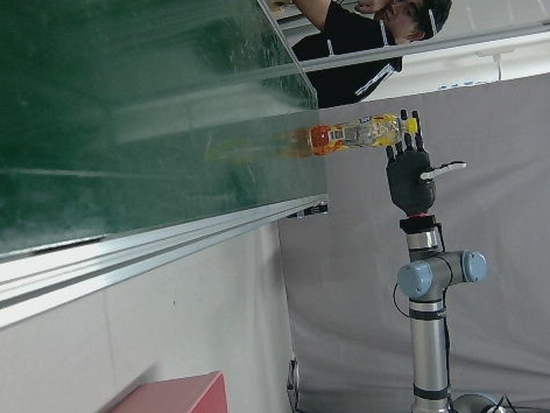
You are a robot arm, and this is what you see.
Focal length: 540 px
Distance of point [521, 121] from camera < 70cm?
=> No
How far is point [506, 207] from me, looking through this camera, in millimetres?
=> Its depth is about 1627mm.
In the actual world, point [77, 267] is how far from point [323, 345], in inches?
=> Around 64.7in.
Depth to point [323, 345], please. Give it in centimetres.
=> Looks like 175.6cm.
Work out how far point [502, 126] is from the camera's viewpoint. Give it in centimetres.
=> 160.9cm.
